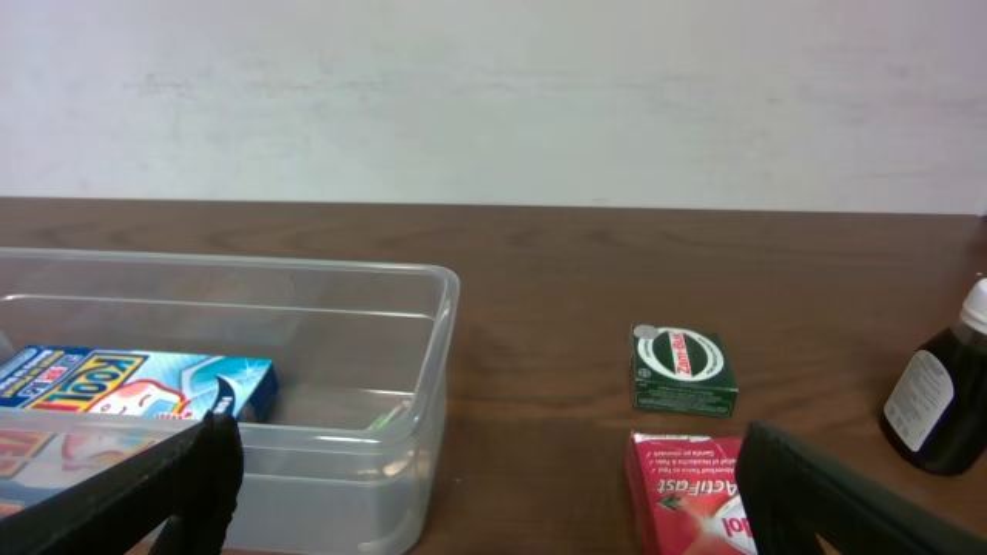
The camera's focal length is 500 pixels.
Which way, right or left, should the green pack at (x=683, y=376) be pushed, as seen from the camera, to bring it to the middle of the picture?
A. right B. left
B. left
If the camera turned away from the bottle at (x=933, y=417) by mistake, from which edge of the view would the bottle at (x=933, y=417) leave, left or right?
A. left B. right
B. right
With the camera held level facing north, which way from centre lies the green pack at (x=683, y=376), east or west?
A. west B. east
B. east
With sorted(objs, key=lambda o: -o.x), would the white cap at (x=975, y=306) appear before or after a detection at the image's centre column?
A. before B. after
A. before
